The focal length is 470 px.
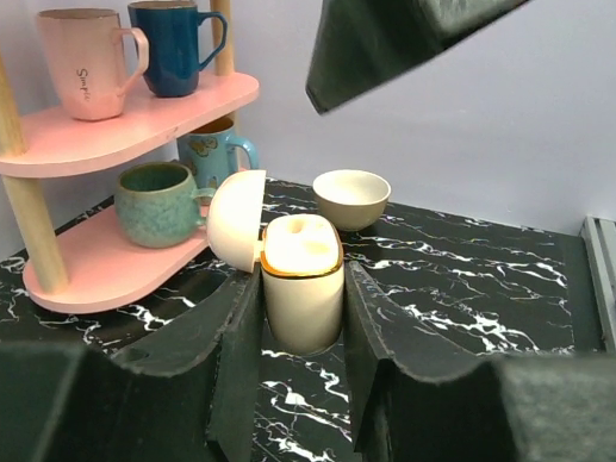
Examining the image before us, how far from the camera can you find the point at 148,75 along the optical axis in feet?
1.934

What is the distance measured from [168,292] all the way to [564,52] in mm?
634

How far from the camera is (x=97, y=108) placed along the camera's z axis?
51.1 centimetres

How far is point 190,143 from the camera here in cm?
64.2

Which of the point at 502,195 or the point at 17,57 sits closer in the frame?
the point at 17,57

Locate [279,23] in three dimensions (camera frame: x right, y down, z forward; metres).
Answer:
(-0.048, -0.348, 0.762)

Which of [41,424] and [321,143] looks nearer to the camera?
[41,424]

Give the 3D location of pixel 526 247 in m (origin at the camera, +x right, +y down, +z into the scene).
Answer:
(0.318, 0.023, 0.675)

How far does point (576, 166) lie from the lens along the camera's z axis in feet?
2.355

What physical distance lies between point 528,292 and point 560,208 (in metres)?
0.246

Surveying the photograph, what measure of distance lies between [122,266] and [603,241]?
685mm

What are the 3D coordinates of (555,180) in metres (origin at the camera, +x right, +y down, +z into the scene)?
(0.397, -0.081, 0.738)

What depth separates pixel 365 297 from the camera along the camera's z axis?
0.110 m

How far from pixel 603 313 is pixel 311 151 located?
522 mm

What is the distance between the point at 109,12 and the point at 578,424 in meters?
0.577

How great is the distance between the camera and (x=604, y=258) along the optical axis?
2.150ft

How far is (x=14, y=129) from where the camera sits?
42.7 centimetres

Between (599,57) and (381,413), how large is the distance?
0.749 meters

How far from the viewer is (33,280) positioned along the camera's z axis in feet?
1.748

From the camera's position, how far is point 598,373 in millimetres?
34

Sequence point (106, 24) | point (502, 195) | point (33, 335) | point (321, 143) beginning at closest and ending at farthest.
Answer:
point (106, 24)
point (33, 335)
point (502, 195)
point (321, 143)

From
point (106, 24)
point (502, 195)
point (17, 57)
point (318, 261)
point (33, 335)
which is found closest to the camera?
point (318, 261)

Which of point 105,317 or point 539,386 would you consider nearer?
point 539,386
